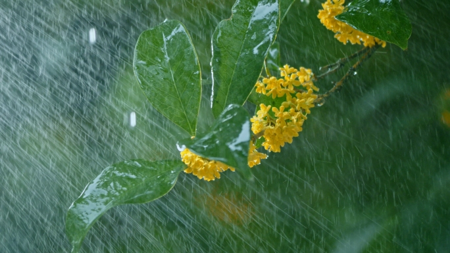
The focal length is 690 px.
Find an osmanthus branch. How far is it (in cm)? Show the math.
Position in the image: (331, 69)
Edges: (251, 139), (380, 45)
Size in the image = √((380 - 251)² + (139 - 45)²) = 160 px
Physical size ≈ 10.8 cm
Depth = focal length × physical size / size in the image = 690 × 10.8 / 160 = 46.6 cm
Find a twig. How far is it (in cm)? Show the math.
Position in the image: (346, 76)
Edges: (316, 105), (379, 45)
Size in the image = √((379 - 316)² + (105 - 45)²) = 87 px
Physical size ≈ 5.6 cm
Depth = focal length × physical size / size in the image = 690 × 5.6 / 87 = 44.4 cm
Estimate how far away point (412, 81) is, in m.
0.62
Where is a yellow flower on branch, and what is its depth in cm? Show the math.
Position in the image: (287, 109)
Edges: (266, 149), (302, 67)
Size in the image = √((302 - 266)² + (149 - 67)²) = 90 px
Physical size ≈ 5.1 cm
Depth = focal length × physical size / size in the image = 690 × 5.1 / 90 = 39.1 cm
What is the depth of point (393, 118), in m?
0.63
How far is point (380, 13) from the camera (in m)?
0.41
